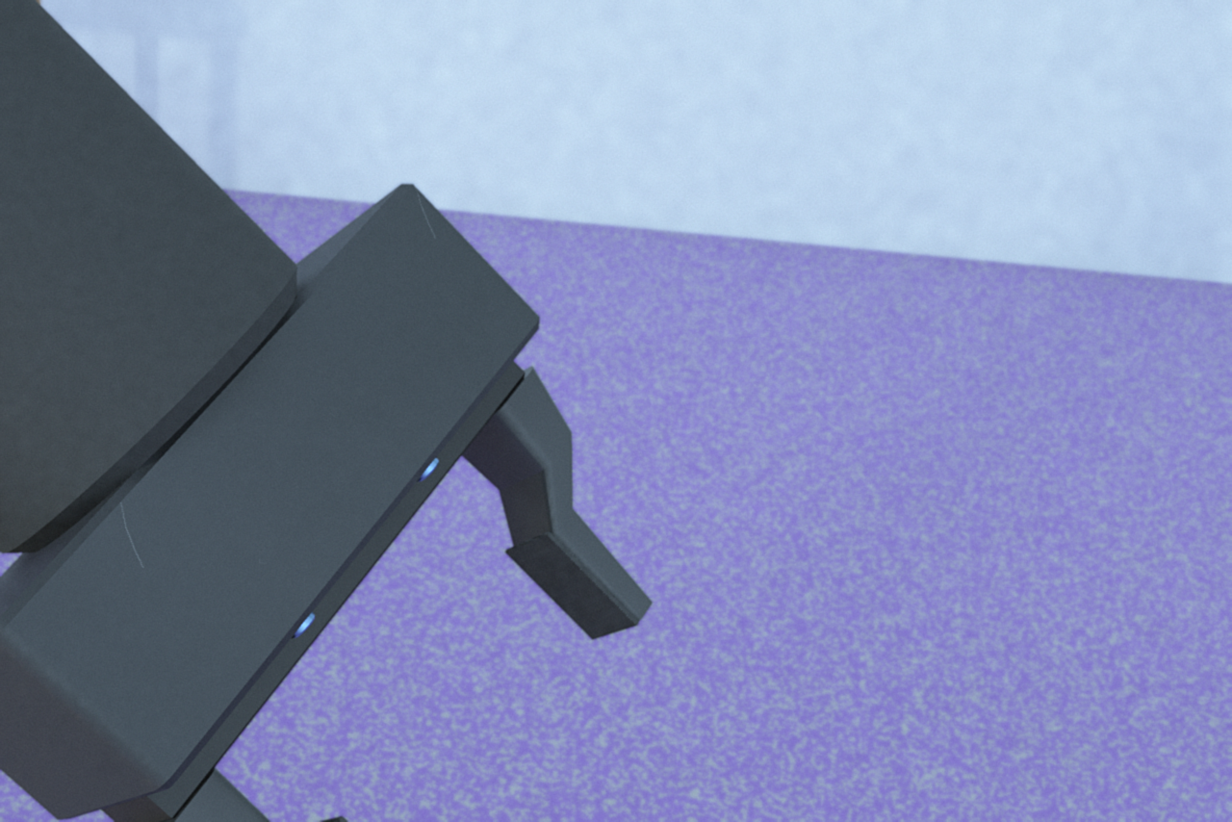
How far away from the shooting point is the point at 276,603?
11.06 inches

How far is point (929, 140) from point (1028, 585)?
2.904ft

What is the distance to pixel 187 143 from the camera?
278.0 cm

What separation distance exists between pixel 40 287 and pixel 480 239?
8.240 feet

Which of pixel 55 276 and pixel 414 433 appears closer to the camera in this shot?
pixel 55 276

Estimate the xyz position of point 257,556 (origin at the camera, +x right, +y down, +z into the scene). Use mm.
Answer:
(-52, 21, 281)

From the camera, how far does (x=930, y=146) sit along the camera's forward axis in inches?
110.73

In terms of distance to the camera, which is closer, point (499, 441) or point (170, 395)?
point (170, 395)

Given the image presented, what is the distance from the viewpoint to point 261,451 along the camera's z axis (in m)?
0.286

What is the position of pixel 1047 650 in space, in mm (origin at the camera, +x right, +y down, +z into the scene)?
(452, 250, 2038)

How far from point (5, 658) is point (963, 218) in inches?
106.13

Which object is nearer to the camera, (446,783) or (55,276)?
(55,276)

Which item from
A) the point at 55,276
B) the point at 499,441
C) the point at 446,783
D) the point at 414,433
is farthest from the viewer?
the point at 446,783

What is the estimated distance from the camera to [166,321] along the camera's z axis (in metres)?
0.273

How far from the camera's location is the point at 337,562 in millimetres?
288

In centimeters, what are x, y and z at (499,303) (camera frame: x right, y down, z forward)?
(-1.9, -1.8, 31.8)

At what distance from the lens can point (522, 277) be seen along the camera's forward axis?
267.2 centimetres

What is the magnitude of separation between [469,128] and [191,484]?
254.0cm

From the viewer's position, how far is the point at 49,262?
26.7 cm

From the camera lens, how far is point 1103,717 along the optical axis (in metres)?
1.946

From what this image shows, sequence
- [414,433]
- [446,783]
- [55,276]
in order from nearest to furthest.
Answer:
[55,276]
[414,433]
[446,783]

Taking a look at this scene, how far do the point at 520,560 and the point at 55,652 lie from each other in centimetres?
9.8

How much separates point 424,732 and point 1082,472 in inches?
38.02
